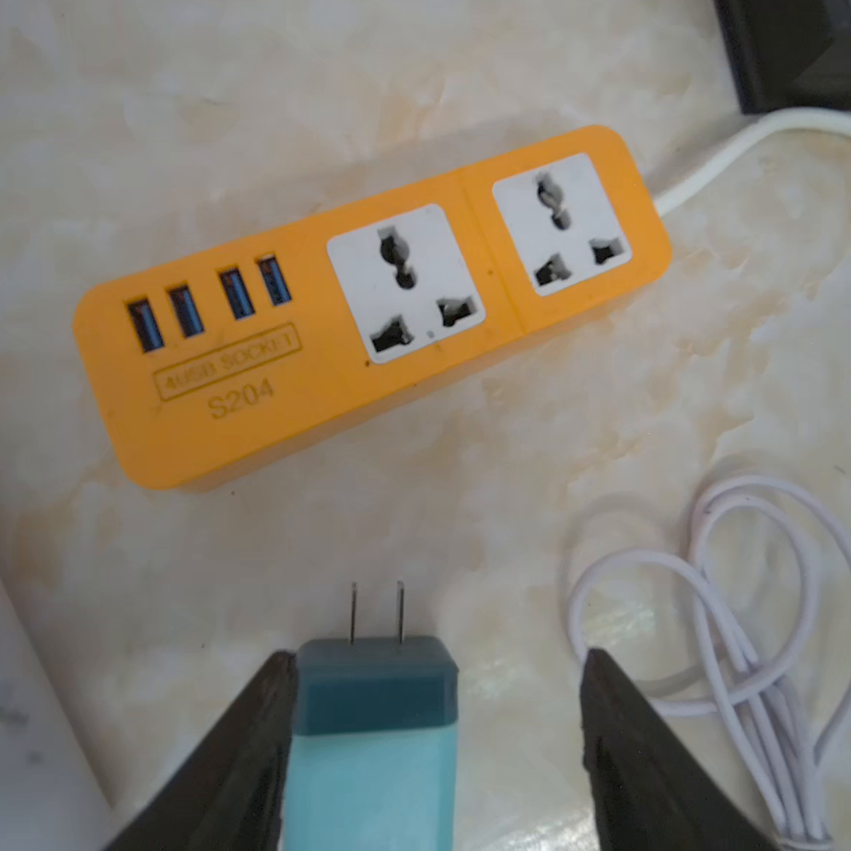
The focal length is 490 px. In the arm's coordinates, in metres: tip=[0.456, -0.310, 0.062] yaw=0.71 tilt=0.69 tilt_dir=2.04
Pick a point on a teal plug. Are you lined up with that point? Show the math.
Teal plug: pixel (374, 725)
Where the gripper would land, going straight down: (416, 634)
Offset right in the image ≈ -0.012 m
Offset up in the image ≈ -0.014 m
Image right, in the arm's axes = (cos(yaw), sin(yaw)) = (cos(0.71), sin(0.71)) = (0.758, 0.652)
Image up, in the arm's axes = (-sin(yaw), cos(yaw)) = (-0.652, 0.758)
Move = offset right × image right + offset up × image up = -0.012 × (0.758, 0.652) + (-0.014) × (-0.652, 0.758) = (0.000, -0.018) m
New position = tip + move = (0.456, -0.310) + (0.000, -0.018) = (0.456, -0.328) m
Distance to move = √(0.000² + (-0.018)²) = 0.018 m
Lined up (within 0.02 m)? 0.018 < 0.02, so yes
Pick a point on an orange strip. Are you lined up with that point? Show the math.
Orange strip: pixel (356, 304)
Where the gripper would land, going straight down: (416, 634)
Offset right in the image ≈ -0.019 m
Offset up in the image ≈ 0.078 m
Image right, in the arm's axes = (cos(yaw), sin(yaw)) = (cos(0.71), sin(0.71)) = (0.758, 0.652)
Image up, in the arm's axes = (-sin(yaw), cos(yaw)) = (-0.652, 0.758)
Move = offset right × image right + offset up × image up = -0.019 × (0.758, 0.652) + 0.078 × (-0.652, 0.758) = (-0.065, 0.047) m
New position = tip + move = (0.456, -0.310) + (-0.065, 0.047) = (0.391, -0.263) m
Distance to move = √((-0.065)² + 0.047²) = 0.080 m
Lined up (within 0.02 m)? 0.080 ≥ 0.02, so no
